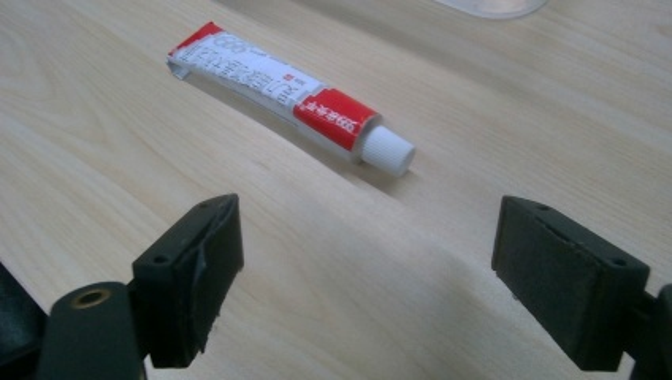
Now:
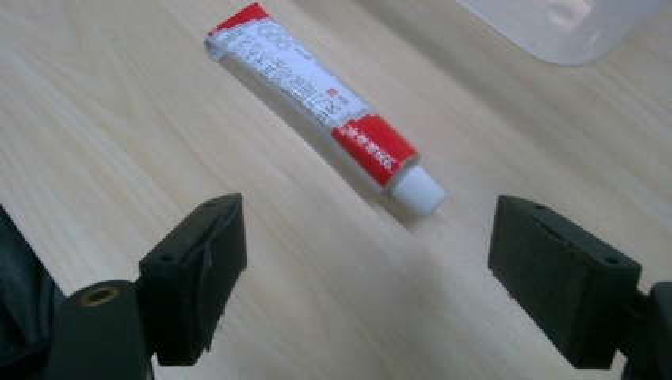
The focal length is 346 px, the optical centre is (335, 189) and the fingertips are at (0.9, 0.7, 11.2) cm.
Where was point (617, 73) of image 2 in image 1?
[561, 16]
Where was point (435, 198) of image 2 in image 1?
[403, 152]
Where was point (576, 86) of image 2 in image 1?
[525, 34]
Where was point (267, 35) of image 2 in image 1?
[223, 44]
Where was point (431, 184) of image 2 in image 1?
[397, 138]
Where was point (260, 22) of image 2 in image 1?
[216, 36]
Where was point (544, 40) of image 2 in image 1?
[485, 1]
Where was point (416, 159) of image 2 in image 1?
[377, 119]
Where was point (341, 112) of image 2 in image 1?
[299, 92]
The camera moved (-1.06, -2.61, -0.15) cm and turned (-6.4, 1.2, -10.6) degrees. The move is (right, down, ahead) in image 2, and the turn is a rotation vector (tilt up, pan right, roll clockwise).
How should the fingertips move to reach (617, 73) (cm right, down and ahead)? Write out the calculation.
Same point in image 1: (561, 16)
Lens distortion: small
With the camera's turn undone = (561, 16) rotated by (6.4, -1.2, 10.6) degrees = (596, 15)
Shift in y = 15 - 73 = -58 px
Pixels from centre = 15 - 189 = -174 px
Depth = (focal length × move down - pixels from centre × move ahead) / shift = (346 × (-2.61) - (-174) × (-0.15)) / (-58) = (-903.06 - 26.1) / (-58) = -929.16 / (-58) = 16.0 cm
Right of the camera ≈ 13.2 cm
Down from the camera ≈ -5.4 cm
Offset = (right, down, depth) - fingertips = (13.2, -5.4, 16.0) - (0.9, 0.7, 11.2) = (12.3, -6.1, 4.8) cm
Would the fingertips close on that exact spot? no
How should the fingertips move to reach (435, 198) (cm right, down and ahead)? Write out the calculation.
Same point in image 1: (403, 152)
Lens distortion: small
With the camera's turn undone = (403, 152) rotated by (6.4, -1.2, 10.6) degrees = (406, 125)
Shift in y = 125 - 198 = -73 px
Pixels from centre = 125 - 189 = -64 px
Depth = (focal length × move down - pixels from centre × move ahead) / shift = (346 × (-2.61) - (-64) × (-0.15)) / (-73) = (-903.06 - 9.6) / (-73) = -912.66 / (-73) = 12.5 cm
Right of the camera = (x - centre x) × depth / focal length = (435 - 335) × 12.5 / 346 = 3.6 cm
Down from the camera = (y - centre y) × depth / focal length = (198 - 189) × 12.5 / 346 = 0.3 cm
Offset = (right, down, depth) - fingertips = (3.6, 0.3, 12.5) - (0.9, 0.7, 11.2) = (2.7, -0.4, 1.3) cm
Would the fingertips close on that exact spot? maybe
